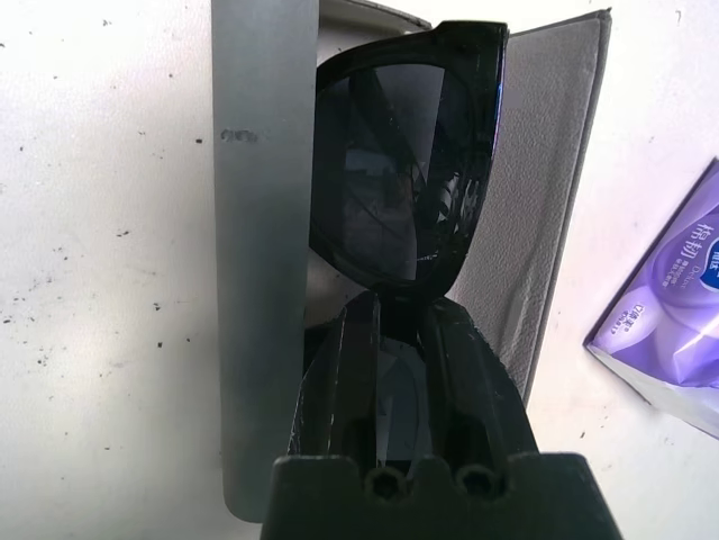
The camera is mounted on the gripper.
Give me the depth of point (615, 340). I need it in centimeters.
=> 21.2 cm
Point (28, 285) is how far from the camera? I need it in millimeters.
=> 110 mm
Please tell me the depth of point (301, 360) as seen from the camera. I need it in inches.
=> 4.7 in
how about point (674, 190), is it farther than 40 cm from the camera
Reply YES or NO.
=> NO
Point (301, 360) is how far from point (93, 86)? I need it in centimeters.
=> 8.4 cm
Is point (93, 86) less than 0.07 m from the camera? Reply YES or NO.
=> NO
